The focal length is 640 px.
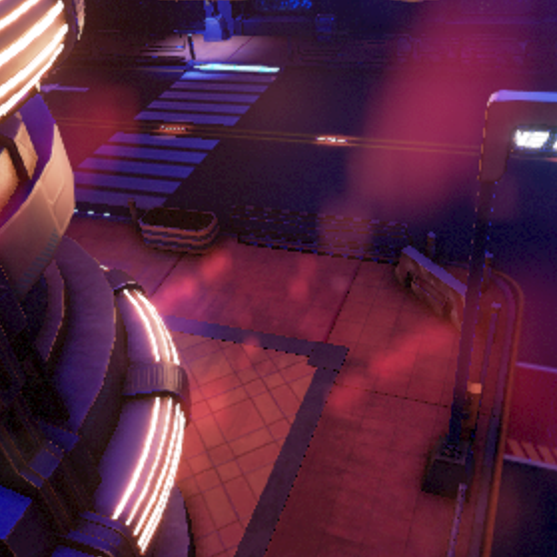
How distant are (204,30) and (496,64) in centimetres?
1530

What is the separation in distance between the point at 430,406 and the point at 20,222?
9.82 meters

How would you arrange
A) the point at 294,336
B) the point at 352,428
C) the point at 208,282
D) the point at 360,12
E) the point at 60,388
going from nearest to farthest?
1. the point at 60,388
2. the point at 352,428
3. the point at 294,336
4. the point at 208,282
5. the point at 360,12

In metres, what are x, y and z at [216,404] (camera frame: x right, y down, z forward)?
(-1.35, 2.77, 13.67)

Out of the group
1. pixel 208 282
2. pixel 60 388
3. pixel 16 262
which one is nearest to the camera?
pixel 16 262

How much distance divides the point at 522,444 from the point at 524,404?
1.06 metres

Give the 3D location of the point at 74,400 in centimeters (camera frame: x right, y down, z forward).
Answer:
(-219, 132, 673)

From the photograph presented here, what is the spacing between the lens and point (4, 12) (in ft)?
13.6

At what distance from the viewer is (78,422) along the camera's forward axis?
21.4 ft

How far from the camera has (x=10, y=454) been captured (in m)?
5.34

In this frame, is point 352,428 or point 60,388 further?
point 352,428

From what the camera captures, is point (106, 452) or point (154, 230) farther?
point (154, 230)

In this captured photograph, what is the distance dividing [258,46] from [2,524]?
2947 cm

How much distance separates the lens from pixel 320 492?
1169 cm

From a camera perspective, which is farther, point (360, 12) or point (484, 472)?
point (360, 12)

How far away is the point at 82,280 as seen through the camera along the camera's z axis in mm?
8409

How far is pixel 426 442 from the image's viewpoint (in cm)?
1238

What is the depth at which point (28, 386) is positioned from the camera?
623cm

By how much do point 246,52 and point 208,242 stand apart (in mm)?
16471

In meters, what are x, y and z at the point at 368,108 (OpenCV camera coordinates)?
(3.46, -6.49, 25.38)

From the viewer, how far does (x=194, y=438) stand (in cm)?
1298

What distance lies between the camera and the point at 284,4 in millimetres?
32526

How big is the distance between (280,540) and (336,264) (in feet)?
26.7
